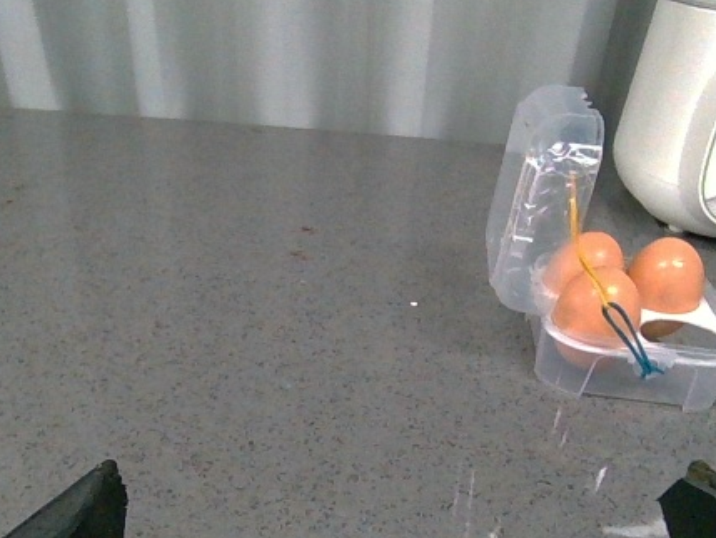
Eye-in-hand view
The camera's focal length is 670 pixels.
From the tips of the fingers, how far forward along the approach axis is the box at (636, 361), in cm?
19.7
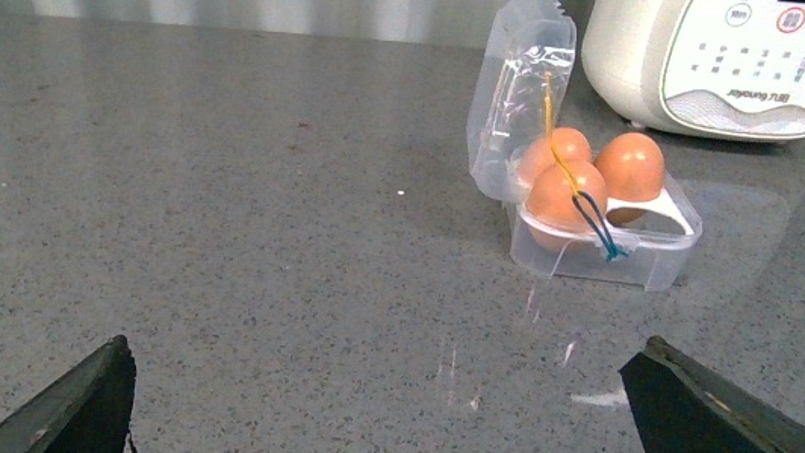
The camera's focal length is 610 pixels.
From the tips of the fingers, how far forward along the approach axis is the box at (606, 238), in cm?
19.7
